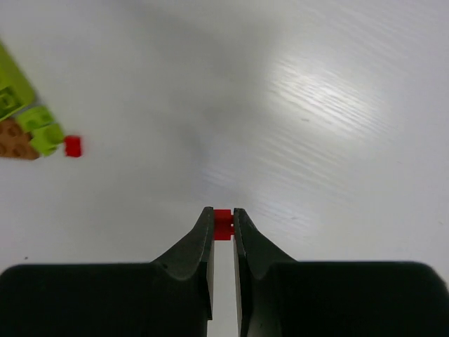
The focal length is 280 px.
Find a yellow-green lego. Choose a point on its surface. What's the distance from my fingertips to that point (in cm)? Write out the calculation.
Where the fingertips would meet: at (224, 212), depth ≈ 14.9 cm
Yellow-green lego: at (47, 137), depth ≈ 20.3 cm
Forward = object depth − fingertip depth = 20.3 − 14.9 = 5.4 cm
Right of the fingertips ≈ -13.2 cm
Down from the fingertips ≈ -4.7 cm
Straight-line distance = √(forward² + right² + down²) = √(5.4² + (-13.2)² + (-4.7)²) = 15.0 cm
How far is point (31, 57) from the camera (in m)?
0.195
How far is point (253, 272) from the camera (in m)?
0.063
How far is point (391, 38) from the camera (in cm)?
17.6
